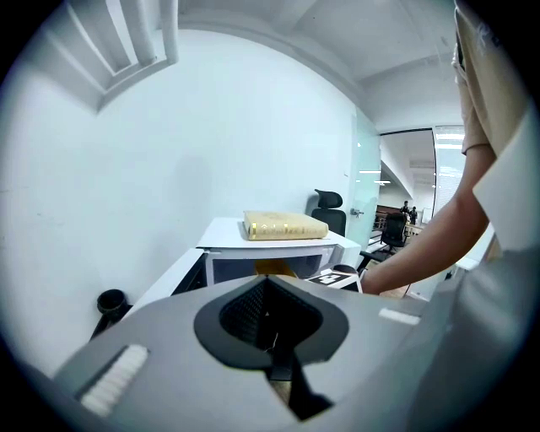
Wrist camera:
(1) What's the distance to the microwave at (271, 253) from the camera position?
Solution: 10.7 inches
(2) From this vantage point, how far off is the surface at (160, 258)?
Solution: 26.6 inches
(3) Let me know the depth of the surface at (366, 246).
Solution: 69.1 inches
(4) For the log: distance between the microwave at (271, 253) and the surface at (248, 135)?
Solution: 32.8 inches
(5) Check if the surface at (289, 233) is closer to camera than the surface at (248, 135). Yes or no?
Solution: Yes
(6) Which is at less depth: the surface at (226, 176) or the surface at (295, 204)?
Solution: The surface at (226, 176)
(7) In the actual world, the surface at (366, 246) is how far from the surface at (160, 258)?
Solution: 101.0 inches
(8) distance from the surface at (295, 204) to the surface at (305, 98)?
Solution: 39.6 inches
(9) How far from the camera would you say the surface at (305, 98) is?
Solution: 36.1 inches
